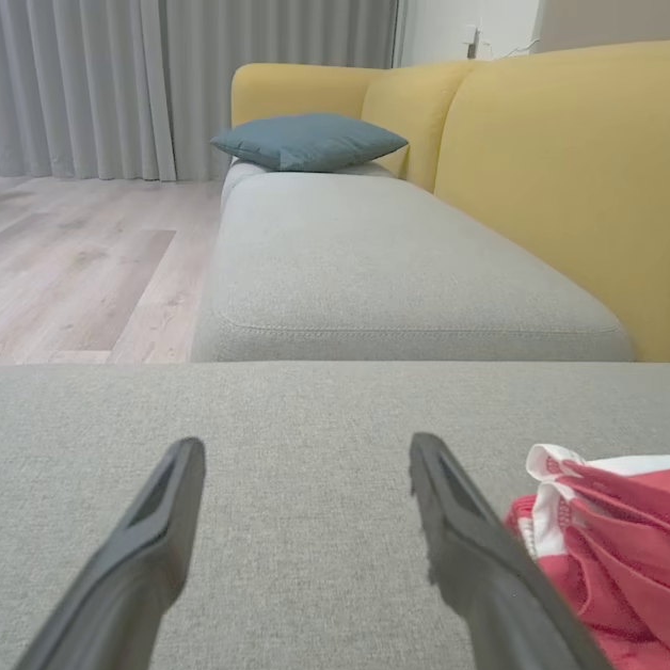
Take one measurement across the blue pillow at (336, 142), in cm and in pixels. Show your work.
Physical span ≈ 65.8 cm
Edge pixels: (210, 142), (407, 142)
Span in pixels = 407 − 210 = 197 px
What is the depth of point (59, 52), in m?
3.05
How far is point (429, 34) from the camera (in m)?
2.47
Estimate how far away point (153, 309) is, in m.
1.51
